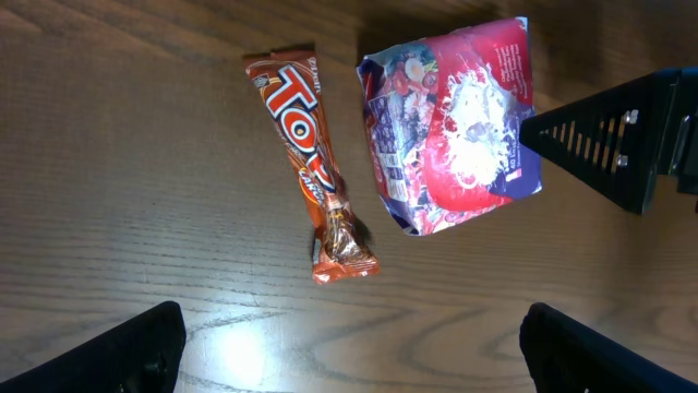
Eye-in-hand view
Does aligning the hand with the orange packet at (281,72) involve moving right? no
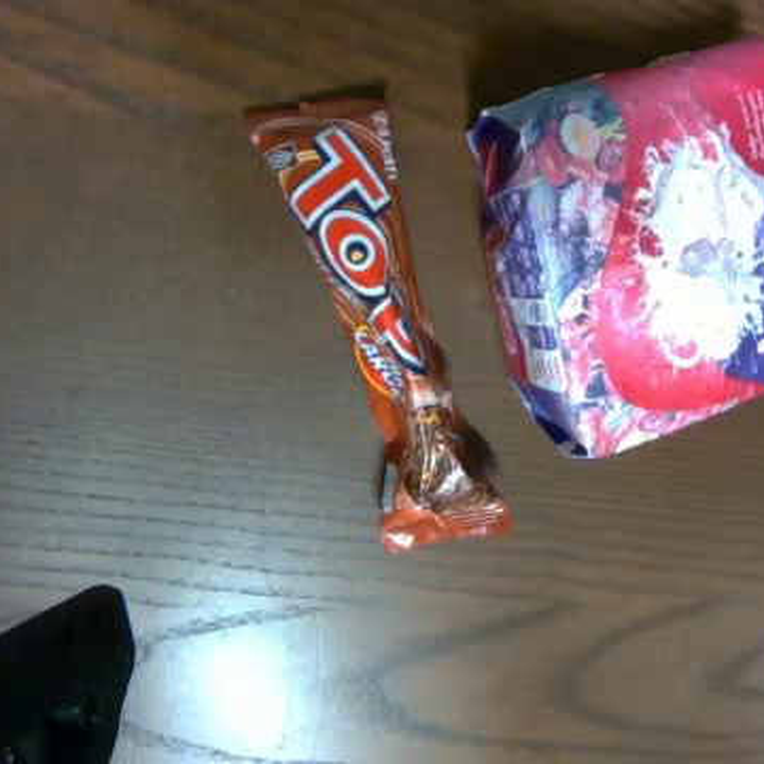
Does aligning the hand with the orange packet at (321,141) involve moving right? no
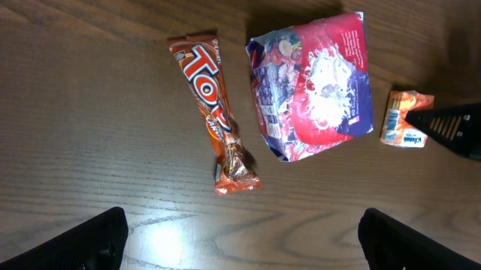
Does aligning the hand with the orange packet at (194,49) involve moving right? no
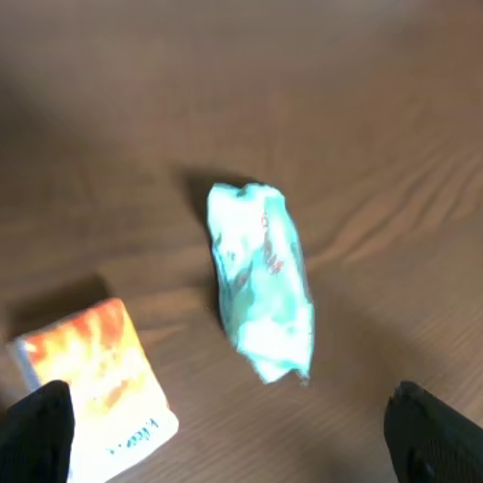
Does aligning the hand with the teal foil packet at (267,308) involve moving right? yes
